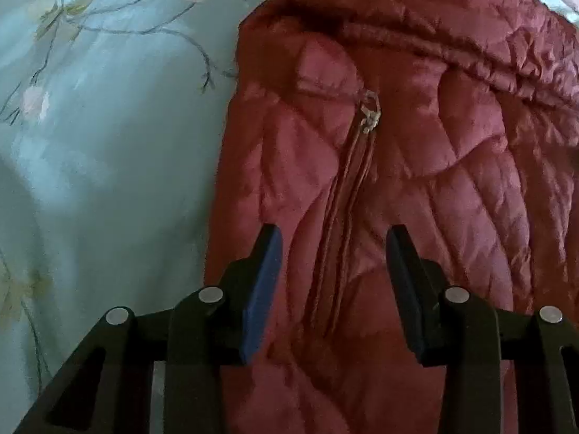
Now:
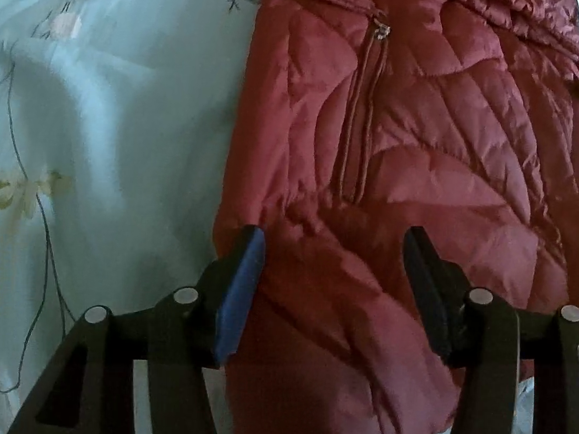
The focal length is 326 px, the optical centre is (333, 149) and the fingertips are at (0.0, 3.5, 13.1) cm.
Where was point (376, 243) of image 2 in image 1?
[346, 388]
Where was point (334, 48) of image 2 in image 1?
[313, 152]
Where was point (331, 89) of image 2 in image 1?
[307, 207]
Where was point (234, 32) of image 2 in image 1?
[207, 119]
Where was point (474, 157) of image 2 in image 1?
[458, 268]
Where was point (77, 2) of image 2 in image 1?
[46, 72]
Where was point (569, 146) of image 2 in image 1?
[565, 230]
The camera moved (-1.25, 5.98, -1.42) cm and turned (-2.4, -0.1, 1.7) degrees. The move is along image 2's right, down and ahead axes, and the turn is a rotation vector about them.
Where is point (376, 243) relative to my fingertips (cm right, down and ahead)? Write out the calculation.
Match in image 1: (346, 388)
Lens distortion: too large to triangulate
Depth ≈ 13.7 cm
Right of the camera ≈ 1.9 cm
Down from the camera ≈ 4.1 cm
From the fingertips = (right, down, depth) − fingertips = (1.9, 4.1, 13.7) − (0.0, 3.5, 13.1) = (1.9, 0.6, 0.6) cm
Between the fingers? yes
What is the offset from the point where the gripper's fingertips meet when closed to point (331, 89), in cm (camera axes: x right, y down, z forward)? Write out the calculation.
Match in image 1: (307, 207)
Lens distortion: small
Corrected for the turn = (307, 207) rotated by (2.4, 0.1, -1.7) degrees = (309, 194)
Disparity in y = 194 − 89 = 105 px
Pixels from centre = 194 − 149 = 45 px
Depth = (focal length × move down − pixels from centre × move ahead) ÷ disparity = (326 × 5.98 − 45 × (-1.42)) ÷ 105 = (1949.48 − (-63.9)) ÷ 105 = 2013.38 ÷ 105 = 19.2 cm
Right of the camera = (x − centre x) × depth ÷ focal length = (331 − 333) × 19.2 ÷ 326 = -0.1 cm
Down from the camera = (y − centre y) × depth ÷ focal length = (89 − 149) × 19.2 ÷ 326 = -3.5 cm
From the fingertips = (right, down, depth) − fingertips = (-0.1, -3.5, 19.2) − (0.0, 3.5, 13.1) = (-0.1, -7.0, 6.1) cm
Between the fingers? no
